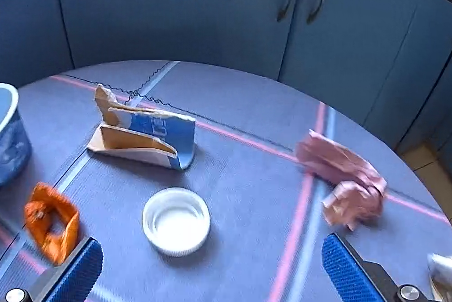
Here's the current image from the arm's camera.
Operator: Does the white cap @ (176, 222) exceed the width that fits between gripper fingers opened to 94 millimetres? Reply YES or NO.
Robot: NO
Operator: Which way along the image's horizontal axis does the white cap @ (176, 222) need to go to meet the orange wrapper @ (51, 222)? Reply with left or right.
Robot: left
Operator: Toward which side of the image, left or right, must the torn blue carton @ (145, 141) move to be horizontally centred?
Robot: right
